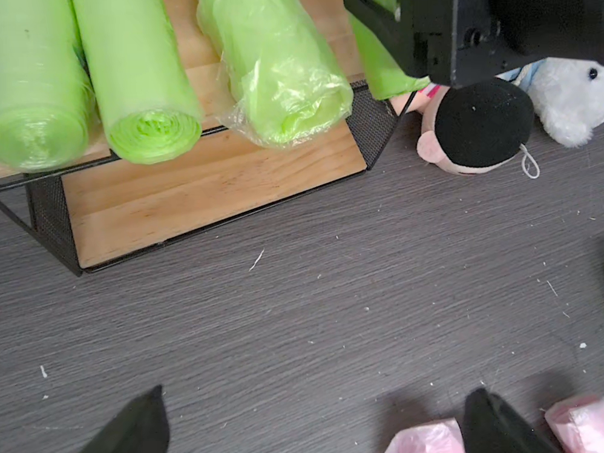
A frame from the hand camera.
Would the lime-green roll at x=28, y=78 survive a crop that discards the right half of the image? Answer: yes
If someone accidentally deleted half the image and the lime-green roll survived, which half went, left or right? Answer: right
